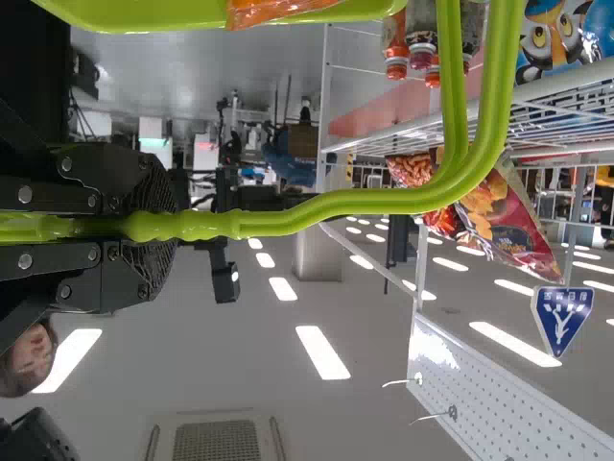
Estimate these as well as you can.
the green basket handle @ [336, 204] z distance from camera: 16.2 cm.
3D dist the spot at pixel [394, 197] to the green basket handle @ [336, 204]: 2.5 cm.
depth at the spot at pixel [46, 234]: 12.3 cm.
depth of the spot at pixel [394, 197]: 15.9 cm.
